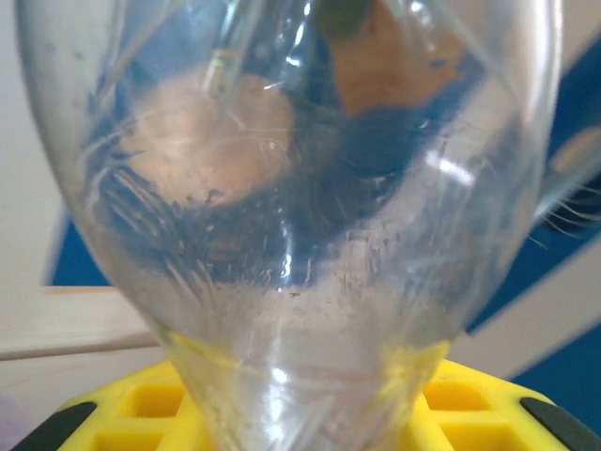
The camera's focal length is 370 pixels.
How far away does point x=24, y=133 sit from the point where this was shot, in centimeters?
Roughly 29.7 cm from the viewpoint.
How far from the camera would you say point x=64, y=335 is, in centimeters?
Estimated at 49.3 cm.
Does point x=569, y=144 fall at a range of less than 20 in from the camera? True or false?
false
